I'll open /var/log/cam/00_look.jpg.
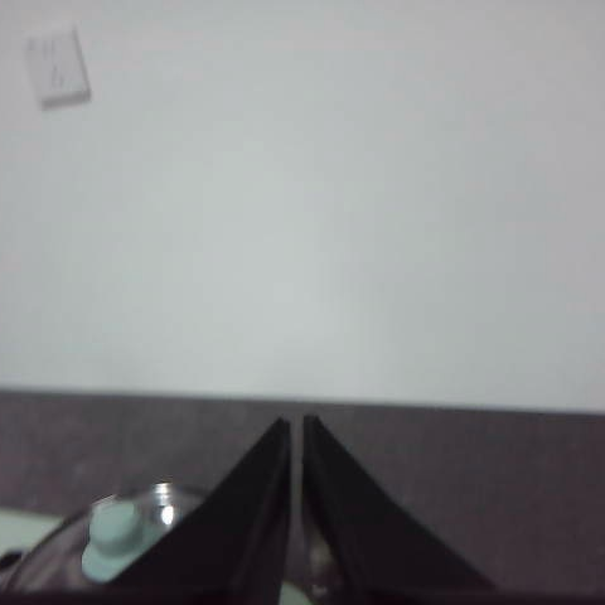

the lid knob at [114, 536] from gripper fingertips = 0.26 meters
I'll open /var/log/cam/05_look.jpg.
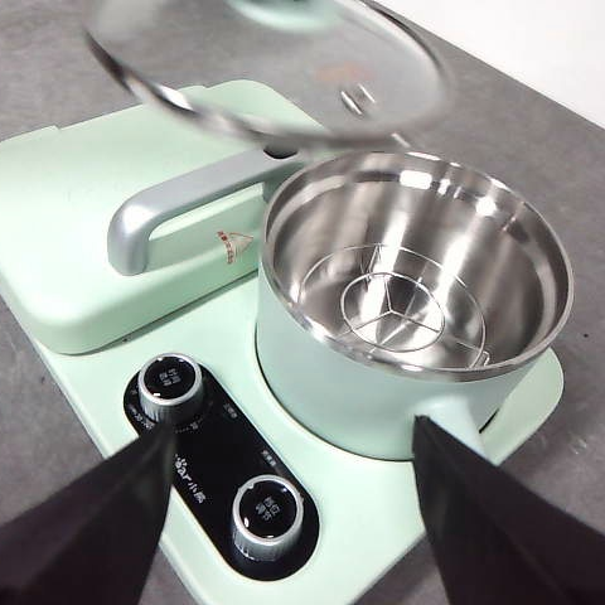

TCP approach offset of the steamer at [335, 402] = 0.13 meters
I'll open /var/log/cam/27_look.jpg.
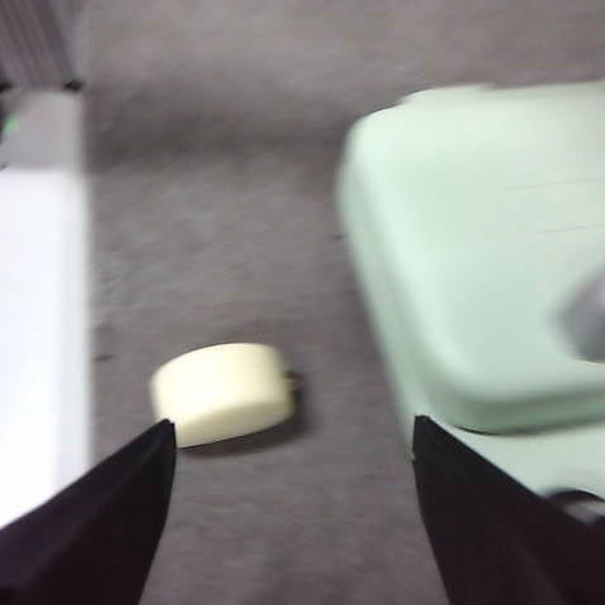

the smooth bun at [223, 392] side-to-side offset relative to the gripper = Left 0.03 meters
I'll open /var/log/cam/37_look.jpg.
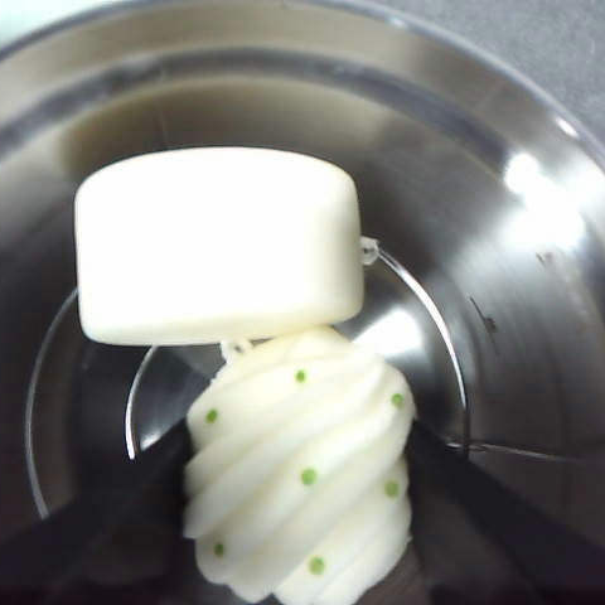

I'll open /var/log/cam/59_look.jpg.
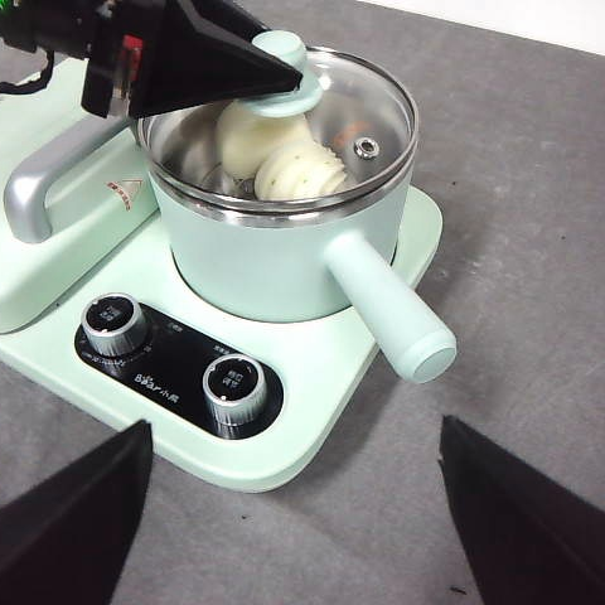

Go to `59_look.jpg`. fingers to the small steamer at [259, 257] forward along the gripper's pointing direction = 0.18 meters
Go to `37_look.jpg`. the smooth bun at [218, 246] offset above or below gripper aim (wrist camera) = Up 0.04 meters
